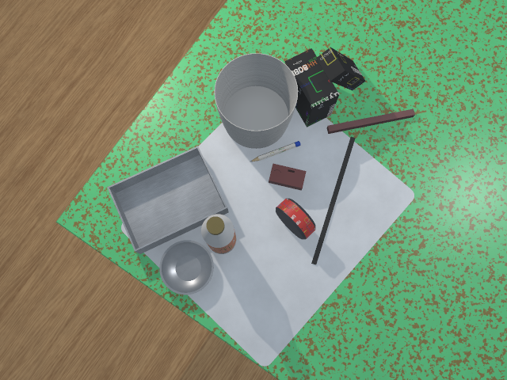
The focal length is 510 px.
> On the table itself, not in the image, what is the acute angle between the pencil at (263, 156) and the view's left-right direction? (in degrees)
21
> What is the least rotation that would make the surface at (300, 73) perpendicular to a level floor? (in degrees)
90
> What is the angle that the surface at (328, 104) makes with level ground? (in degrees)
90
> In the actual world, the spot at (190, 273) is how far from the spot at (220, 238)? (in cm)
17.0
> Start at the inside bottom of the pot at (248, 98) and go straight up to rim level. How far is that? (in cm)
12.7
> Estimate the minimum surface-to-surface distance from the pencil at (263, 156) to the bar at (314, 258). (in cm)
9.5
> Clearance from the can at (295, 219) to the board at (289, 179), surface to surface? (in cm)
3.6
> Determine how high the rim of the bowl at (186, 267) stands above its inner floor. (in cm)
2.6
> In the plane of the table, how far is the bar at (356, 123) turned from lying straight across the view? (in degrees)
12
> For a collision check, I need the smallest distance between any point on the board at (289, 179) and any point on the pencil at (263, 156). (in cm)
1.9
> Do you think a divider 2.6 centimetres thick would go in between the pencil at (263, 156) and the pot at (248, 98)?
no
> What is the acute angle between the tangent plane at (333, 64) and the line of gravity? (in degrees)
58
